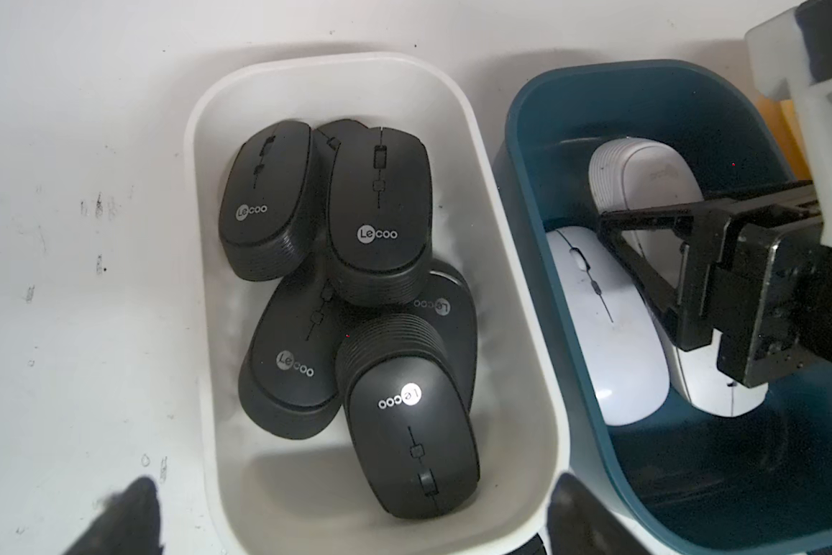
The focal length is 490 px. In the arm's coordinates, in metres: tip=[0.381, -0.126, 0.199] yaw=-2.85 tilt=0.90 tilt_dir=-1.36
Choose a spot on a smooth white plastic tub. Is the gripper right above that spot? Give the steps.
Smooth white plastic tub: pixel (305, 527)
Where the gripper would land: (318, 473)
Gap right in the picture ~ -0.006 m
Gap up in the picture ~ -0.024 m
Picture right, in the arm's axes = (cos(yaw), sin(yaw)) = (cos(-2.85), sin(-2.85)) = (-0.958, -0.287)
Picture up, in the arm's axes = (-sin(yaw), cos(yaw)) = (0.287, -0.958)
Move = gap right * picture right + gap up * picture up = -0.006 * (-0.958, -0.287) + (-0.024) * (0.287, -0.958) = (-0.001, 0.025) m
Goal = tip + move = (0.381, -0.126) + (-0.001, 0.025) = (0.380, -0.101) m
Length of the move = sqrt((-0.001)**2 + 0.025**2) = 0.025 m
Lined up (within 0.02 m)? 0.025 >= 0.02, so no
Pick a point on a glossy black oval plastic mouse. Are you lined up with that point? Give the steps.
Glossy black oval plastic mouse: pixel (276, 185)
Where the gripper would land: (318, 473)
Gap right in the picture ~ -0.029 m
Gap up in the picture ~ 0.139 m
Picture right, in the arm's axes = (cos(yaw), sin(yaw)) = (cos(-2.85), sin(-2.85)) = (-0.958, -0.287)
Picture up, in the arm's axes = (-sin(yaw), cos(yaw)) = (0.287, -0.958)
Move = gap right * picture right + gap up * picture up = -0.029 * (-0.958, -0.287) + 0.139 * (0.287, -0.958) = (0.068, -0.125) m
Goal = tip + move = (0.381, -0.126) + (0.068, -0.125) = (0.449, -0.251) m
Length of the move = sqrt(0.068**2 + (-0.125)**2) = 0.142 m
Lined up (within 0.02 m)? 0.142 >= 0.02, so no
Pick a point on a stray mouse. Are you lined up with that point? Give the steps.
Stray mouse: pixel (616, 335)
Where the gripper would land: (318, 473)
Gap right in the picture ~ 0.167 m
Gap up in the picture ~ 0.067 m
Picture right, in the arm's axes = (cos(yaw), sin(yaw)) = (cos(-2.85), sin(-2.85)) = (-0.958, -0.287)
Picture up, in the arm's axes = (-sin(yaw), cos(yaw)) = (0.287, -0.958)
Move = gap right * picture right + gap up * picture up = 0.167 * (-0.958, -0.287) + 0.067 * (0.287, -0.958) = (-0.141, -0.112) m
Goal = tip + move = (0.381, -0.126) + (-0.141, -0.112) = (0.240, -0.238) m
Length of the move = sqrt((-0.141)**2 + (-0.112)**2) = 0.180 m
Lined up (within 0.02 m)? 0.180 >= 0.02, so no
